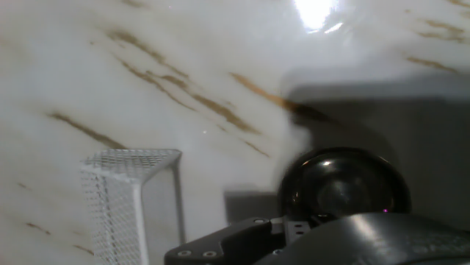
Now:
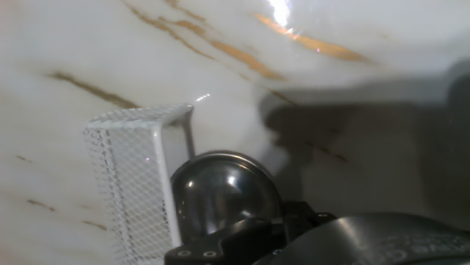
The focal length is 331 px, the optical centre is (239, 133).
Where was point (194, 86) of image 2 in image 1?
[177, 133]
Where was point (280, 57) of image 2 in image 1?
[254, 113]
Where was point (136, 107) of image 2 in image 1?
[126, 148]
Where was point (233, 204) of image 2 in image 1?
hidden
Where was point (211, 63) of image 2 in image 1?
[193, 114]
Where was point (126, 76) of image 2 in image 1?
[116, 121]
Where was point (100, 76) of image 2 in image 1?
[93, 119]
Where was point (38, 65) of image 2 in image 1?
[39, 105]
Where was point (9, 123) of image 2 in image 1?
[12, 154]
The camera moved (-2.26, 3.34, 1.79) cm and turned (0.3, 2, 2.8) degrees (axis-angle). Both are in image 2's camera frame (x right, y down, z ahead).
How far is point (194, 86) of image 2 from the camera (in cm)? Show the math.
In image 1: (177, 133)
Lens distortion: small
Without the rotation = (177, 133) rotated by (-0.3, -2, -2.8) degrees = (165, 138)
Disparity in y = 138 − 86 = 52 px
Pixels from centre = 138 − 133 = 5 px
Depth = (focal length × move down − pixels from centre × move ahead) ÷ disparity = (331 × 3.34 − 5 × 1.79) ÷ 52 = (1105.54 − 8.95) ÷ 52 = 1096.59 ÷ 52 = 21.1 cm
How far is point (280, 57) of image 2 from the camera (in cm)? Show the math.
In image 1: (254, 113)
Lens distortion: small
Without the rotation = (254, 113) rotated by (-0.3, -2, -2.8) degrees = (241, 114)
Disparity in y = 114 − 57 = 57 px
Pixels from centre = 114 − 133 = -19 px
Depth = (focal length × move down − pixels from centre × move ahead) ÷ disparity = (331 × 3.34 − (-19) × 1.79) ÷ 57 = (1105.54 − (-34.01)) ÷ 57 = 1139.55 ÷ 57 = 20.0 cm
